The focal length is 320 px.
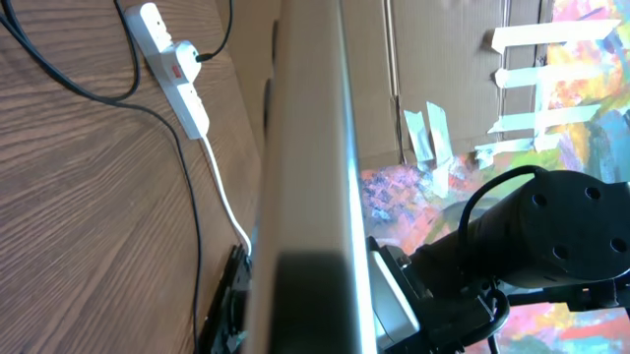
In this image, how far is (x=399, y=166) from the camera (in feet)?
3.423

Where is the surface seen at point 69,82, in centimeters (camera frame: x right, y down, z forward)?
(-23.3, -9.0, 29.8)

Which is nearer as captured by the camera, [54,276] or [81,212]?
[54,276]

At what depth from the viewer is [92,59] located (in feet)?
1.117

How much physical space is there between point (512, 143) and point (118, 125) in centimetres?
107.9

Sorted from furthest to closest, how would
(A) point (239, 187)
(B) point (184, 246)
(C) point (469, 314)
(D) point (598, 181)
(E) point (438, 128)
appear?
(E) point (438, 128) → (A) point (239, 187) → (B) point (184, 246) → (C) point (469, 314) → (D) point (598, 181)

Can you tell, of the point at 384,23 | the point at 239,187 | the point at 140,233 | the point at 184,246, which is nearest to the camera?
the point at 140,233

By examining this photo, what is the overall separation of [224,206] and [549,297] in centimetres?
53.8

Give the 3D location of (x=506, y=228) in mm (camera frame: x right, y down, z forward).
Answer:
(105, 28, 175)

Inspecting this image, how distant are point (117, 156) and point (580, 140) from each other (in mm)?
1266

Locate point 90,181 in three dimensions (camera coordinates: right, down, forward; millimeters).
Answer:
(-221, 4, 310)

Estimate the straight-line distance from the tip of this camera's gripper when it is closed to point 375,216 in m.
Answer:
1.056

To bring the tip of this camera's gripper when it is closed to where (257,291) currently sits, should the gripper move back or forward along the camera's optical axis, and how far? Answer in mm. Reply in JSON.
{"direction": "back", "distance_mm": 48}

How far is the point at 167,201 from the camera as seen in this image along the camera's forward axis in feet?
1.445

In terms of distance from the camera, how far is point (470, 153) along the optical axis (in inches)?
40.63

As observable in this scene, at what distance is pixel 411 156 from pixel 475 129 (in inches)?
8.36

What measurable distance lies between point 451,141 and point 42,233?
1.006m

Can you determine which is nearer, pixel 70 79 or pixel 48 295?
pixel 48 295

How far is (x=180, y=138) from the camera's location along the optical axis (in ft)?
1.662

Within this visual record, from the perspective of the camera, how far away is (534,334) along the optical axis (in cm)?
129.9

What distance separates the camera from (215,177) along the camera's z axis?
2.015 ft

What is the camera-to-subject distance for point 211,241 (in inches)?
21.79

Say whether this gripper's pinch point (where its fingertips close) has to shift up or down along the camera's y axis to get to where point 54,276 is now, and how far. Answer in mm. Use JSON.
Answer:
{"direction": "down", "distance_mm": 47}

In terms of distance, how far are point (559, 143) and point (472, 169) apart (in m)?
0.285

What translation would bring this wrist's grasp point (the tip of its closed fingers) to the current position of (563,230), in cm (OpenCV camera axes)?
(12.6, -0.7, 6.5)

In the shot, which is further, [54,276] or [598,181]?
[54,276]

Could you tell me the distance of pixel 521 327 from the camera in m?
1.284
